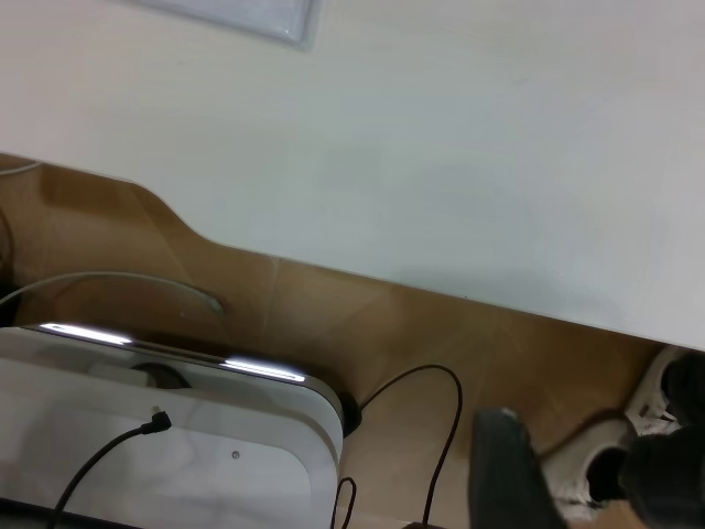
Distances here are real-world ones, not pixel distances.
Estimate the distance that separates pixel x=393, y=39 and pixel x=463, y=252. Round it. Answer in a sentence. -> It comes to 0.13m.
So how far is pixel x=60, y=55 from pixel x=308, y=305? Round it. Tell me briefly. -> 0.91m or so.
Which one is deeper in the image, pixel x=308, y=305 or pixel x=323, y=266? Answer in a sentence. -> That would be pixel x=308, y=305.
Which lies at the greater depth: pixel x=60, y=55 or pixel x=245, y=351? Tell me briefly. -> Pixel x=245, y=351, by depth.
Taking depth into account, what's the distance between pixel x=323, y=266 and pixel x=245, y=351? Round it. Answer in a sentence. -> It comes to 0.93m.
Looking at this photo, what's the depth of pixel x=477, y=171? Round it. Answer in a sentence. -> It's about 0.40m away.
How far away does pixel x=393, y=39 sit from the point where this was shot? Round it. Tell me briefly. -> About 0.40m from the camera.
